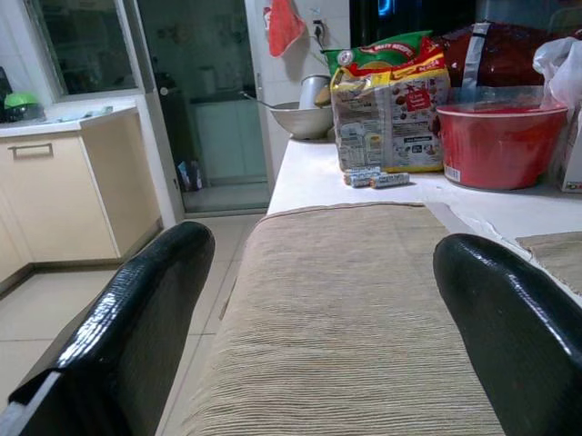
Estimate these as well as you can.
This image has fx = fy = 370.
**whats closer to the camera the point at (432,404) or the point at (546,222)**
the point at (432,404)

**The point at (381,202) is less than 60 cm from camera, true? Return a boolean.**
true

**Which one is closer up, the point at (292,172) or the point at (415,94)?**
the point at (415,94)

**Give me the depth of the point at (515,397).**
7.0 cm

